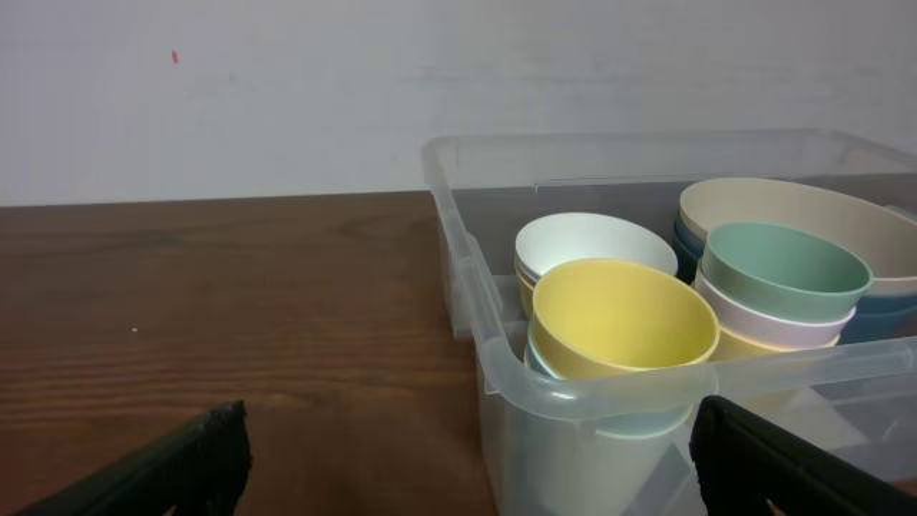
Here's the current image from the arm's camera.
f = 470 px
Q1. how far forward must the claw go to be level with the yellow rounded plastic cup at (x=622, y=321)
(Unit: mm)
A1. 119 millimeters

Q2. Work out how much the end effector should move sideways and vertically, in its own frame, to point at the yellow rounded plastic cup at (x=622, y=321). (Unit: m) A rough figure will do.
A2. 0.08 meters to the right; 0.05 meters down

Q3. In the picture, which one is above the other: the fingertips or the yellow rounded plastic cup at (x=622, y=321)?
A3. the yellow rounded plastic cup at (x=622, y=321)

